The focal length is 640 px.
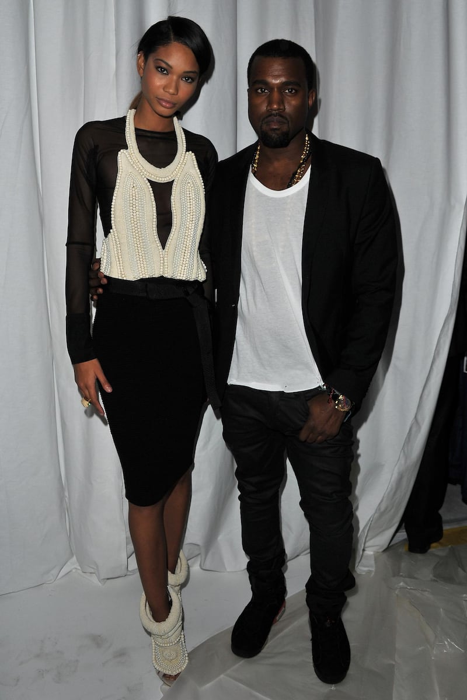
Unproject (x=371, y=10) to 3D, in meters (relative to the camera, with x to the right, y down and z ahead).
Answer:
(0.44, -1.09, 2.05)

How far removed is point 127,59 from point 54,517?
157 centimetres

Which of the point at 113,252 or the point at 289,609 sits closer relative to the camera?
the point at 113,252

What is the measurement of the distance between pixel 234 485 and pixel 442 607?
0.82 meters

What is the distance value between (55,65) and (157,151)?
0.52 metres

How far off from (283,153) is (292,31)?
646 millimetres

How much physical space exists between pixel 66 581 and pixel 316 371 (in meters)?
1.29

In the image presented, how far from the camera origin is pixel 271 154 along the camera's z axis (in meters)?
1.69

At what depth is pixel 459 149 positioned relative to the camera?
205 centimetres

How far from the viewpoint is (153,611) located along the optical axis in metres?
1.84

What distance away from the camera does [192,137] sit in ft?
5.91

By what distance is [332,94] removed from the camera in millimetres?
2104

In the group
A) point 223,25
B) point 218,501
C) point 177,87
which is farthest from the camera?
point 218,501

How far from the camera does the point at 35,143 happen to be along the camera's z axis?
202cm

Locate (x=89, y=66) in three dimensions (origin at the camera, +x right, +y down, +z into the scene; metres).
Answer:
(-0.44, -0.86, 1.95)

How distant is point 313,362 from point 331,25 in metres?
1.13

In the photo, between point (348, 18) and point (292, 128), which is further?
point (348, 18)

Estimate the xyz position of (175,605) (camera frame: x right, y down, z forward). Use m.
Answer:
(-0.17, 0.75, 1.88)

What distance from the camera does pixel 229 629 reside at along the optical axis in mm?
2033

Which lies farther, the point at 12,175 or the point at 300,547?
the point at 300,547

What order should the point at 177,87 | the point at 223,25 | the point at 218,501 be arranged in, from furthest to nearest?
the point at 218,501 → the point at 223,25 → the point at 177,87

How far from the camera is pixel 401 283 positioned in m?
2.23

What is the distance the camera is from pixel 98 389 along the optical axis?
1.81m
